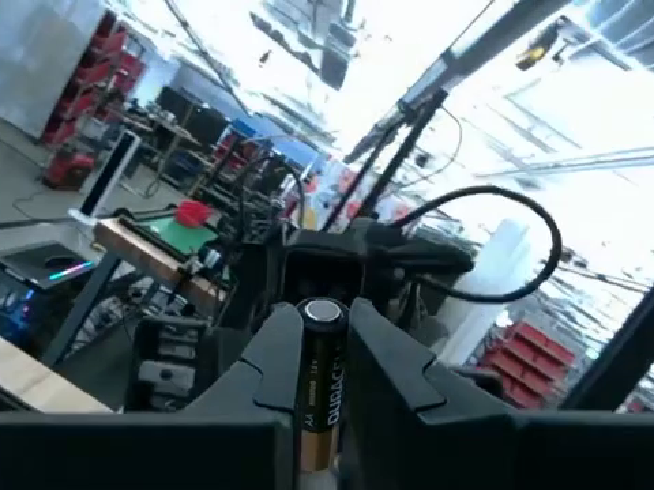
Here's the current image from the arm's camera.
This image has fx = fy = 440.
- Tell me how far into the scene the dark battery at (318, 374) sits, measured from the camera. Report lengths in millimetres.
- 101 millimetres
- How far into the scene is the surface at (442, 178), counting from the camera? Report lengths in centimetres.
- 497.2 centimetres
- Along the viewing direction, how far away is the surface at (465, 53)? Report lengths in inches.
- 90.7 inches
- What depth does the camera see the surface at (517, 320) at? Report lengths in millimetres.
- 5483 millimetres
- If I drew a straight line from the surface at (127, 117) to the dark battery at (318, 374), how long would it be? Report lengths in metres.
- 5.374 metres
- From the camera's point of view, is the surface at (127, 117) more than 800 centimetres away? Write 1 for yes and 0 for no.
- 0
